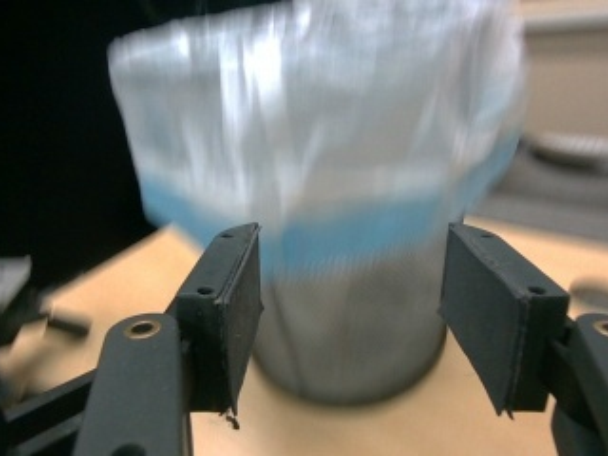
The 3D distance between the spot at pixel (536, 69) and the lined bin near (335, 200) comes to 140 centimetres.
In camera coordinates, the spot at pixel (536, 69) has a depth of 127 centimetres.
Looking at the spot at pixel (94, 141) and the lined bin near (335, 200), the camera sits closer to the lined bin near (335, 200).
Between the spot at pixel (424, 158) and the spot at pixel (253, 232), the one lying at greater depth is the spot at pixel (424, 158).
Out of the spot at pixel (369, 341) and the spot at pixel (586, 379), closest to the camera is the spot at pixel (586, 379).
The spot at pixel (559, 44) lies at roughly 120 centimetres from the camera.
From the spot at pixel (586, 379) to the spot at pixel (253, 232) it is 7 centimetres.
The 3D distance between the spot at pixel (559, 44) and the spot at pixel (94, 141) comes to 151 centimetres.
